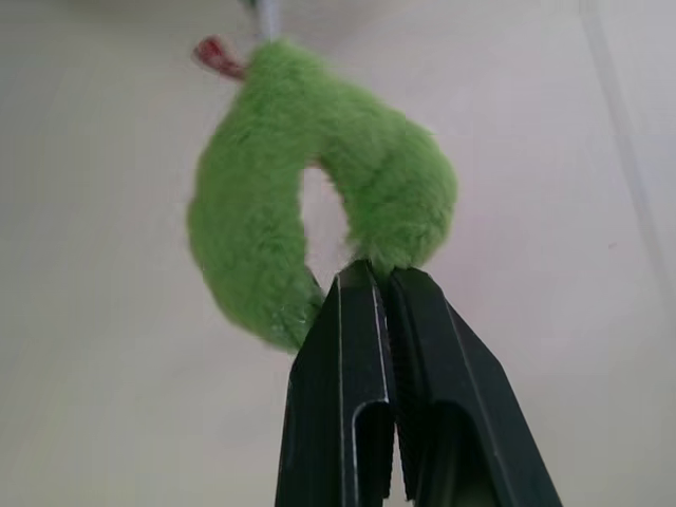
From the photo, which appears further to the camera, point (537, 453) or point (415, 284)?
point (415, 284)

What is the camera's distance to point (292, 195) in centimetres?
9.8

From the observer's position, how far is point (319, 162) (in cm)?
10.0

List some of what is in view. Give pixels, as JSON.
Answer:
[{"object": "keychain", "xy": [316, 190]}]

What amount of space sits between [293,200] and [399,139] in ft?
0.09

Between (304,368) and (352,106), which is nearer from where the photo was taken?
(304,368)

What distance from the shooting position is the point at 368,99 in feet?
0.32

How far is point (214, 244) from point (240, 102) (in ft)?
0.11

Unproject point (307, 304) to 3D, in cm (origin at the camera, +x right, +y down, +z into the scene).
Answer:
(-0.6, 1.2, 9.3)

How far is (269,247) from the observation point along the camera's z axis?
9.3 centimetres

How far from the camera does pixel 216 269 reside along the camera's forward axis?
3.65 inches

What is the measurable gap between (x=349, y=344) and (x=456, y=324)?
0.064 ft

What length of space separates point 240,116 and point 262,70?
1.4 cm

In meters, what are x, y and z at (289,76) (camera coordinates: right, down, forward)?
(-0.010, -0.042, 0.101)

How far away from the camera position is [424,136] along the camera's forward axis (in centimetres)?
10.6

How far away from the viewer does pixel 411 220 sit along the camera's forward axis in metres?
0.09

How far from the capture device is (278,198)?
0.313 feet
